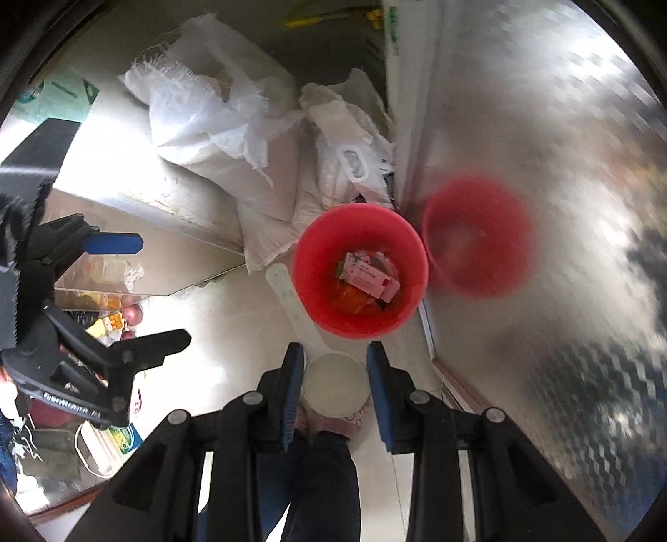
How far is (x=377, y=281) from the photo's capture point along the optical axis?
21.83 inches

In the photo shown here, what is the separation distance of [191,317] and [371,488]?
805mm

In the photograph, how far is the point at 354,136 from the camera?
33.7 cm

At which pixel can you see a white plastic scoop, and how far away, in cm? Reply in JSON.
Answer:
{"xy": [333, 390], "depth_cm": 11.4}

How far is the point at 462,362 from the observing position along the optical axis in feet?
1.02

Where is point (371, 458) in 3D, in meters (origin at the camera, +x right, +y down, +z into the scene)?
(0.106, 0.517, 0.626)

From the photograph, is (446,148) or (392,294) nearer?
(446,148)

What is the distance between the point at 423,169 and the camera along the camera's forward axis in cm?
24.5

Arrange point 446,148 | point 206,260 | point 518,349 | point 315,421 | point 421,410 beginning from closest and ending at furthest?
point 421,410 → point 518,349 → point 446,148 → point 206,260 → point 315,421

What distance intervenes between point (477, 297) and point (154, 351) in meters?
0.25

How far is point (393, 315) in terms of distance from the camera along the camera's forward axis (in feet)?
1.52

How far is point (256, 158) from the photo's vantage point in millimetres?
282

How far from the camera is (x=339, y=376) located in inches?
4.52

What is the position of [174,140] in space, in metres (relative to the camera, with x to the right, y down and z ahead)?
(-0.198, -0.177, 0.229)

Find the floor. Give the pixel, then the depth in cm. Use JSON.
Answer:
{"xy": [234, 333], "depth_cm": 69.8}

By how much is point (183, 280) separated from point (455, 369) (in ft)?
2.31

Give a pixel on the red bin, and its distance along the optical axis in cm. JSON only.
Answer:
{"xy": [411, 249], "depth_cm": 42.8}

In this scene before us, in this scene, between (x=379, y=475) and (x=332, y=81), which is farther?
(x=379, y=475)

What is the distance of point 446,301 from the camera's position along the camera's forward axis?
33.5 cm

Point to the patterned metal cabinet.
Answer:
(542, 124)

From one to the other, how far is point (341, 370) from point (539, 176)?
12.8 centimetres
